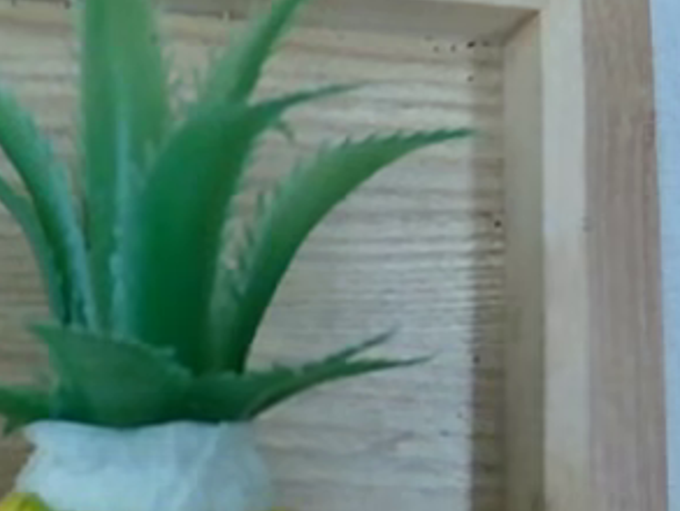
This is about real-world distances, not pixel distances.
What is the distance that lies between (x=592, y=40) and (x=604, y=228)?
3.9 centimetres

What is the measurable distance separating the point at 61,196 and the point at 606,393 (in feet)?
0.38

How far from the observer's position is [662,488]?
0.595 feet

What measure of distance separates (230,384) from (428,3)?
88 millimetres

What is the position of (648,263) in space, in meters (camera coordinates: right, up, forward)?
(0.060, -0.002, 0.189)

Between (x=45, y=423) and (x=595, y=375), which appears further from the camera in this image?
(x=595, y=375)

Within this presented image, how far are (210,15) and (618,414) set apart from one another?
10.9cm

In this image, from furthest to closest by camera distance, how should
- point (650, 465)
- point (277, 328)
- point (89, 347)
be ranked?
point (650, 465) → point (277, 328) → point (89, 347)

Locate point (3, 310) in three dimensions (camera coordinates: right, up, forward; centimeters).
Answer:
(-5.8, -0.9, 14.8)

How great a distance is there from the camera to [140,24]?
0.335ft

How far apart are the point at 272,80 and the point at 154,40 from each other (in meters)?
0.06

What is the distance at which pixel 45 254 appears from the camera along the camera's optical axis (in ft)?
0.36

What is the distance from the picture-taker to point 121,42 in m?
0.10

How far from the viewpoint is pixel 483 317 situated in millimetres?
169

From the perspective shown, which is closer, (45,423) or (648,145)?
(45,423)

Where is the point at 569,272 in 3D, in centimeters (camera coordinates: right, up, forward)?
(3.8, -0.3, 15.9)

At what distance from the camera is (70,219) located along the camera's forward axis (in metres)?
0.11

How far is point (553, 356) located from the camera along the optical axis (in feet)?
0.51

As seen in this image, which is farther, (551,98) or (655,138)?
(655,138)

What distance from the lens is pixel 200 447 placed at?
10.2 cm

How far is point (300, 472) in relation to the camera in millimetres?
156

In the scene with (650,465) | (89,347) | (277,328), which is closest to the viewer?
(89,347)

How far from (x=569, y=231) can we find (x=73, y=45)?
0.09 metres
